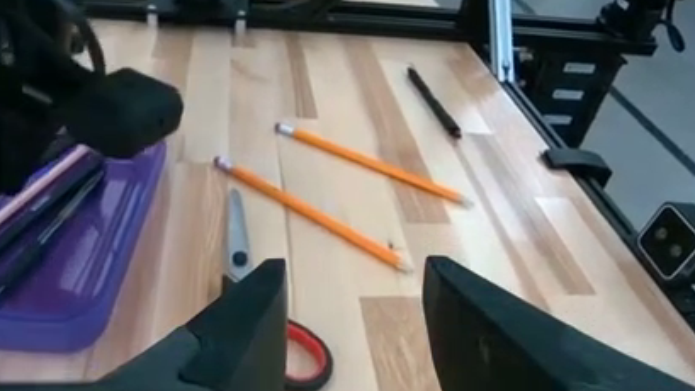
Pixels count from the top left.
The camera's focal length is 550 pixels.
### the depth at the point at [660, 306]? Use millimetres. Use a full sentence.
The point at [660, 306] lies at roughly 410 millimetres from the camera.

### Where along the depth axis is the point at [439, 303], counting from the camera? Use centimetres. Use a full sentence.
The distance from the camera to the point at [439, 303] is 9.8 centimetres.

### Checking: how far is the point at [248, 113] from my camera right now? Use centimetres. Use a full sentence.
Measured from the camera, the point at [248, 113] is 53.3 centimetres away.

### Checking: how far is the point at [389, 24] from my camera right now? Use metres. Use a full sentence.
The camera sees the point at [389, 24] at a depth of 0.733 metres.

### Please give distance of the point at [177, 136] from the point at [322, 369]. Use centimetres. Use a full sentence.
From the point at [177, 136] to the point at [322, 369] it is 26.6 centimetres.

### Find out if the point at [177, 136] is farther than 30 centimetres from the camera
yes

